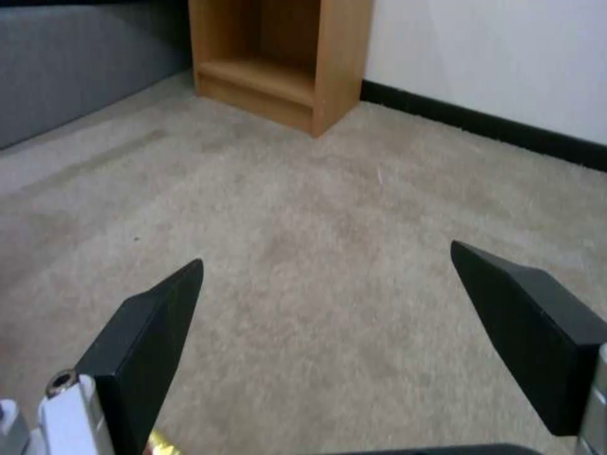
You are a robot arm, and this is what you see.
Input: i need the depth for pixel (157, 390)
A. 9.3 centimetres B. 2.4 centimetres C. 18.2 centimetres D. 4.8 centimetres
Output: A
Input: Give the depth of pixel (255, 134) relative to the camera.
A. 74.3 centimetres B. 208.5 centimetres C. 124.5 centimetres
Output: A
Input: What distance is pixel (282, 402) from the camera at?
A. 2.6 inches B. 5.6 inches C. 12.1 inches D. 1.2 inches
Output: C
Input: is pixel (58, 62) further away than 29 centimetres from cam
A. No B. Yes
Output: B
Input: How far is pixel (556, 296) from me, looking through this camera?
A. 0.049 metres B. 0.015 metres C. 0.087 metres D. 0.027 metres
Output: C
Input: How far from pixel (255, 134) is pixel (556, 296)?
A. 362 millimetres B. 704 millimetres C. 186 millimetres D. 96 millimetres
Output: B
